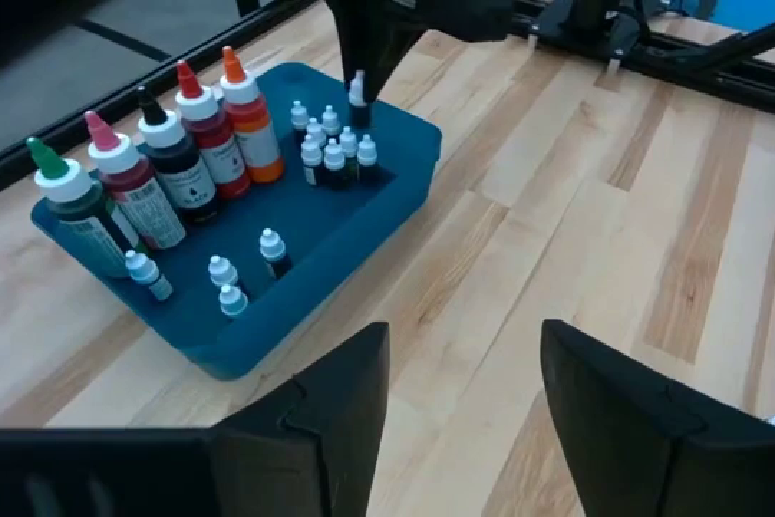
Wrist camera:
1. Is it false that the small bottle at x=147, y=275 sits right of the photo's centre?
Yes
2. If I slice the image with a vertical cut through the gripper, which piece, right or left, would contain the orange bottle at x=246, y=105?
Left
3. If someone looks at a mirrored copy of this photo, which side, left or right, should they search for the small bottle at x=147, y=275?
Right
